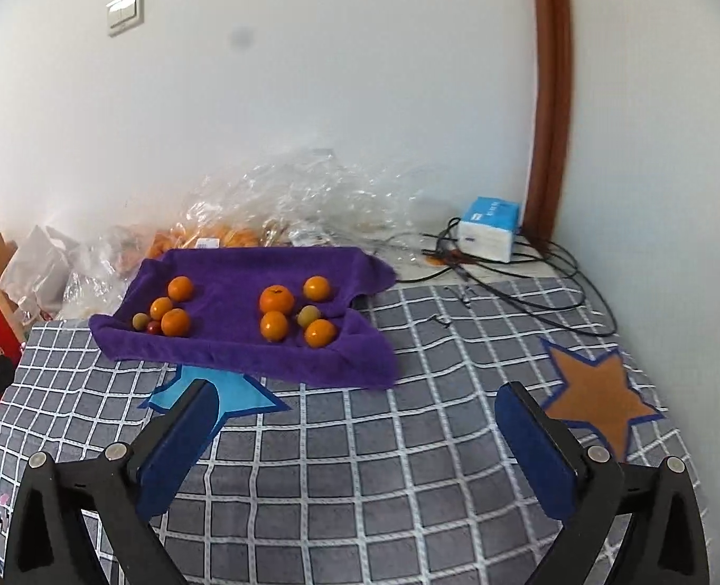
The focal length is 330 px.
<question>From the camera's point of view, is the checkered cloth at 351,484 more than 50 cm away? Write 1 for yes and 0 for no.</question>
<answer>0</answer>
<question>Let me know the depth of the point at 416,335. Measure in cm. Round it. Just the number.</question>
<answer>37</answer>
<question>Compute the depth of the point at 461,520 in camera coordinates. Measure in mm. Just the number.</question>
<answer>196</answer>
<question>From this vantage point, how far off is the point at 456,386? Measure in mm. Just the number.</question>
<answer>300</answer>
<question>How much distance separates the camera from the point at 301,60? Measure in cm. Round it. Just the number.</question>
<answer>45</answer>
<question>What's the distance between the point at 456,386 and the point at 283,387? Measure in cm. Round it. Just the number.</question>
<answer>17</answer>
